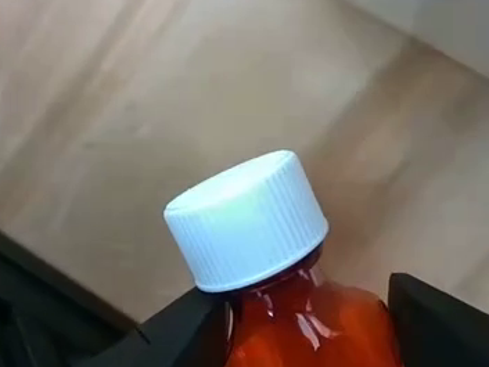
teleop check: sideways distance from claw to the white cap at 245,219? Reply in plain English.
The left-right offset of the white cap at 245,219 with respect to the end effector is 1.5 centimeters to the left.
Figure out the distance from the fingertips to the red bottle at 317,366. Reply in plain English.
The Euclidean distance from the gripper fingertips to the red bottle at 317,366 is 2.4 centimeters.
